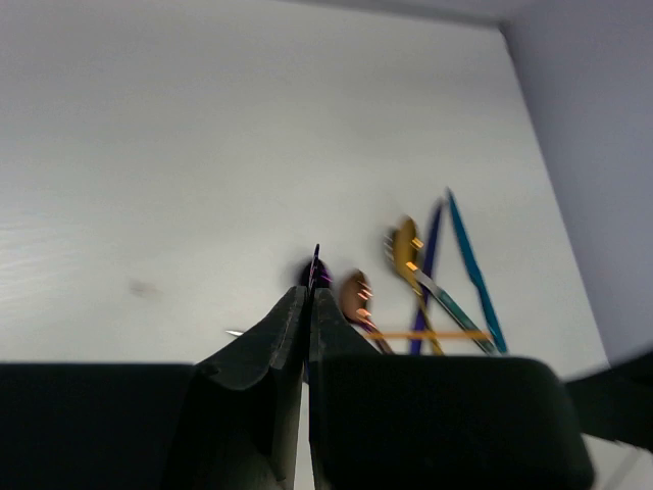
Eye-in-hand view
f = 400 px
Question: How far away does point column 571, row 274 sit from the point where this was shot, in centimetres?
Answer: Looks like 60.7 centimetres.

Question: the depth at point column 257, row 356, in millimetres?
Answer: 84 millimetres.

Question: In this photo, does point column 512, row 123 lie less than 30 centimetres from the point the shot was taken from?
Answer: No.

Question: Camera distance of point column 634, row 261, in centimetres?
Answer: 59.7 centimetres, roughly.

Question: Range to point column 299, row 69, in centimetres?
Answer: 40.4 centimetres, roughly.

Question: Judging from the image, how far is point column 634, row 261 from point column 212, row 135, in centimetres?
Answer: My estimate is 63.3 centimetres.

